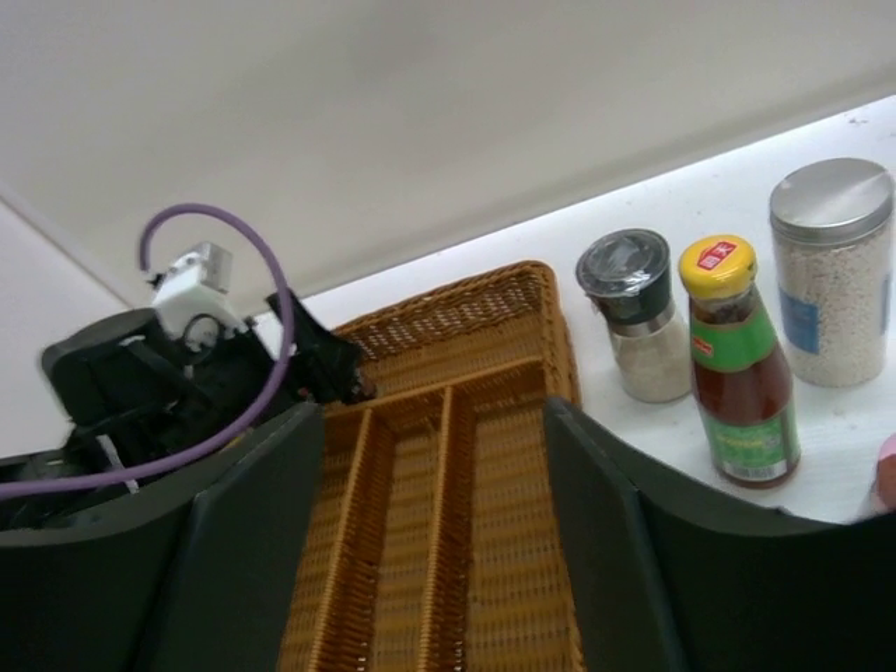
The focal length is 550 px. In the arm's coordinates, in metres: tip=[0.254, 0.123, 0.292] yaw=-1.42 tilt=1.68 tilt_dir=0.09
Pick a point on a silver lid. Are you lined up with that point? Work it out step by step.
Silver lid: pixel (832, 198)
Where the gripper would land if lowered vertically: below the picture
Gap right in the picture ≈ 0.175 m
Gap up in the picture ≈ 0.171 m
Picture right, in the arm's axes = (cos(yaw), sin(yaw)) = (cos(-1.42), sin(-1.42)) = (0.150, -0.989)
Picture up, in the arm's axes = (-sin(yaw), cos(yaw)) = (0.989, 0.150)
Move = gap right * picture right + gap up * picture up = 0.175 * (0.150, -0.989) + 0.171 * (0.989, 0.150) = (0.195, -0.147) m
Target = tip + move = (0.254, 0.123) + (0.195, -0.147) = (0.449, -0.024) m
Length of the move = sqrt(0.195^2 + (-0.147)^2) = 0.244 m
Lined up (within 0.02 m)? 0.244 >= 0.02, so no
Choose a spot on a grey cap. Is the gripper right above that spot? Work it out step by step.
Grey cap: pixel (633, 315)
Where the gripper would land if lowered vertically: below the picture
Gap right in the picture ≈ 0.056 m
Gap up in the picture ≈ 0.186 m
Picture right, in the arm's axes = (cos(yaw), sin(yaw)) = (cos(-1.42), sin(-1.42)) = (0.150, -0.989)
Picture up, in the arm's axes = (-sin(yaw), cos(yaw)) = (0.989, 0.150)
Move = gap right * picture right + gap up * picture up = 0.056 * (0.150, -0.989) + 0.186 * (0.989, 0.150) = (0.192, -0.027) m
Target = tip + move = (0.254, 0.123) + (0.192, -0.027) = (0.446, 0.096) m
Length of the move = sqrt(0.192^2 + (-0.027)^2) = 0.194 m
Lined up (within 0.02 m)? 0.194 >= 0.02, so no
